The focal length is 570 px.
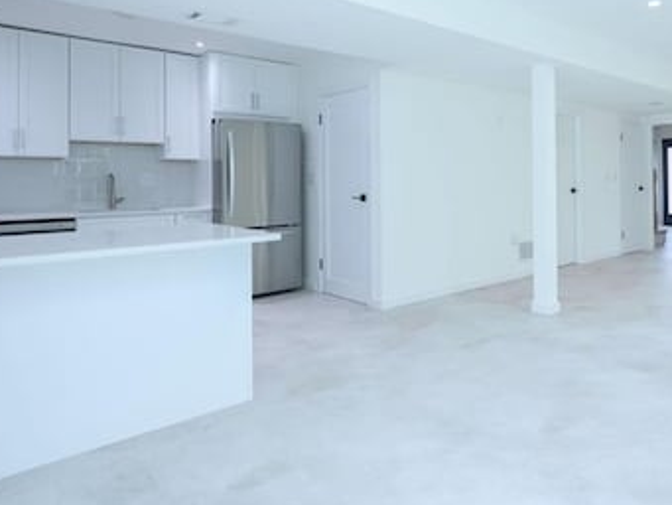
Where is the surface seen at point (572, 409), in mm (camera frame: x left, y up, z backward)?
(-1185, -780, -2759)

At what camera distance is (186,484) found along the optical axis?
8.03 ft

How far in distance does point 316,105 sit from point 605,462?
456 centimetres

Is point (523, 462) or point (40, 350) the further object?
point (40, 350)

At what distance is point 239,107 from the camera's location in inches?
230

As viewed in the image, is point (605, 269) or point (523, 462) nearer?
point (523, 462)

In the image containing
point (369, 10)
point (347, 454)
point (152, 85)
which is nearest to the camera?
point (347, 454)

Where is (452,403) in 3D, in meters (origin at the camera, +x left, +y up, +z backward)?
(-0.62, -0.77, -2.97)

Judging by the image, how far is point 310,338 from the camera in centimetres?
437

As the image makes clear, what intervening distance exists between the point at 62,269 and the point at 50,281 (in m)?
0.06

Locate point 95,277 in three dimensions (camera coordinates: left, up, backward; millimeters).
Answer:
(1046, -91, -2839)

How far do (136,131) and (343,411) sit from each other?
155 inches

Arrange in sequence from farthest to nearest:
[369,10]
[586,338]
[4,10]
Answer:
[4,10], [586,338], [369,10]

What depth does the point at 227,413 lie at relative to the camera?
3.13 meters

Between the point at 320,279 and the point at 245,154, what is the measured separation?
4.77 ft

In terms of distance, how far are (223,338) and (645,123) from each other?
25.1 ft

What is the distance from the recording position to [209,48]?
564 centimetres

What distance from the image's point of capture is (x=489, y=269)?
597 cm

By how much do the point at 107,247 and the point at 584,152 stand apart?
6.27m

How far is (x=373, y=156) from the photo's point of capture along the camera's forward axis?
5.05 metres

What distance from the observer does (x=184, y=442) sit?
111 inches

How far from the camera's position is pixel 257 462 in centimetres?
256

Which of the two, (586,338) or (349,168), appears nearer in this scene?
(586,338)
